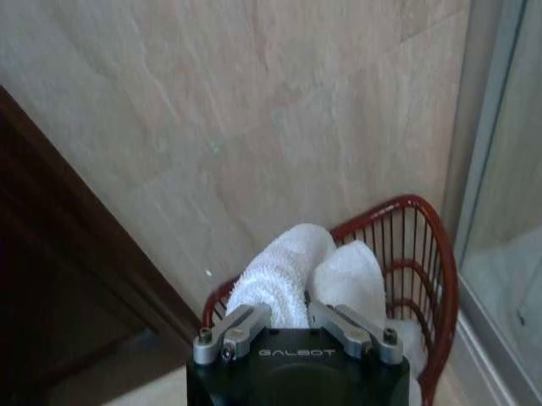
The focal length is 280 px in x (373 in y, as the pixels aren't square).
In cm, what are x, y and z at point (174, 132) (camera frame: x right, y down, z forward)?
(-12.4, -7.1, 34.4)

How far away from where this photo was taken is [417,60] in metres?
0.342

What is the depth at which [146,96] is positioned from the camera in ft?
1.034

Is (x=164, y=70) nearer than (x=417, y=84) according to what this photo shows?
Yes

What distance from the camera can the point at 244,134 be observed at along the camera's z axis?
0.361 m

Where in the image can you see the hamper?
(442, 263)

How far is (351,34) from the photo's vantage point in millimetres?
315

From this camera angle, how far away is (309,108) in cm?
35.5

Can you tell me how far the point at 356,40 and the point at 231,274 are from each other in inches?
13.66

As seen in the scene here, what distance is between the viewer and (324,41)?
12.39 inches

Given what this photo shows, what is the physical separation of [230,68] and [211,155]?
9.4 centimetres

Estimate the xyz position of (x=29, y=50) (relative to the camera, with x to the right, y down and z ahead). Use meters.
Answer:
(-0.247, -0.119, 0.275)

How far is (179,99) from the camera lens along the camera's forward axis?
323 mm

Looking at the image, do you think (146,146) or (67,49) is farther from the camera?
(146,146)

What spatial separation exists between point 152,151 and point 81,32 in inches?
4.64

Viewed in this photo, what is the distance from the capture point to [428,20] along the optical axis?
1.047 ft

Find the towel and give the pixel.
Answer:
(283,266)
